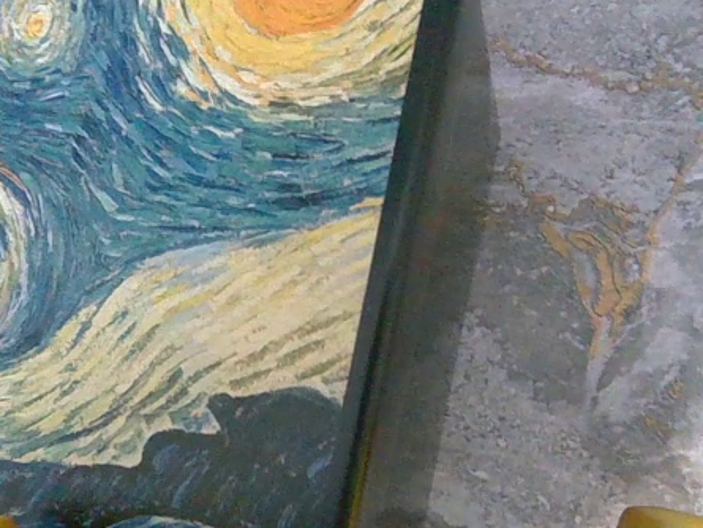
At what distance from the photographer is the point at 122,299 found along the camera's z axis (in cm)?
9.4

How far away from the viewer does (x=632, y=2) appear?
165mm

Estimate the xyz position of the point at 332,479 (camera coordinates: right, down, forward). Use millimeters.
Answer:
(-3, 29, 82)

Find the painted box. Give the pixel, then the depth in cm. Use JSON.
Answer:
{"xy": [90, 245], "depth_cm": 9.7}

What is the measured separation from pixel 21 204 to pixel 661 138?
0.468 ft

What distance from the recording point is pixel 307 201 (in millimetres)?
89

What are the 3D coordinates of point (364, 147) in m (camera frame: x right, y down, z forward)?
(0.002, -0.016, 0.088)

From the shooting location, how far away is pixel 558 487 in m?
0.145

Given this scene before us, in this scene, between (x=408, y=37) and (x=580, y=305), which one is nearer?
(x=408, y=37)

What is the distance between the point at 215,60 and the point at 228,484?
0.064 m

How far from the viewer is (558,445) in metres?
0.147

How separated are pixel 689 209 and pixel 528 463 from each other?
0.233 feet

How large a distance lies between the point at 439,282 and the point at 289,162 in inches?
3.23

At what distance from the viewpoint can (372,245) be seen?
0.086 m

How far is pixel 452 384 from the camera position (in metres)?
0.157

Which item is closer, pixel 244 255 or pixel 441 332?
pixel 244 255

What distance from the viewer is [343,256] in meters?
0.087

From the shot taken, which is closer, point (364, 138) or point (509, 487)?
point (364, 138)
